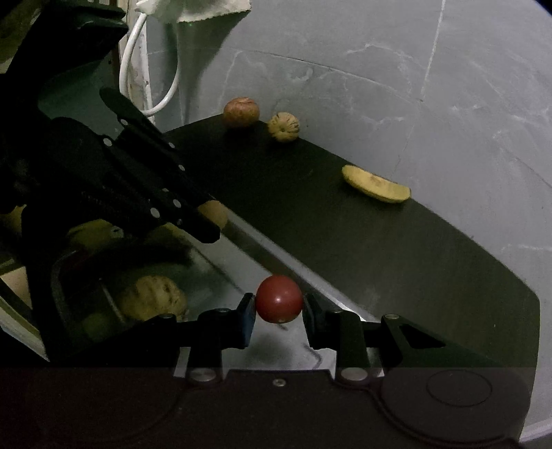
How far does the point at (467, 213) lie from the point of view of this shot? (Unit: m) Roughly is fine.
Approximately 0.31 m.
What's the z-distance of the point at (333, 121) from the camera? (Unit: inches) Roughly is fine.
Close to 15 in.
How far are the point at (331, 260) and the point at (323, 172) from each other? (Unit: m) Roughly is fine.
roughly 0.16 m
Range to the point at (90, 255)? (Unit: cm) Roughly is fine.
Approximately 21 cm.
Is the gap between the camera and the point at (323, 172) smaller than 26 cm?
nope
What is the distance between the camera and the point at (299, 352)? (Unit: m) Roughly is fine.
Roughly 0.20 m.
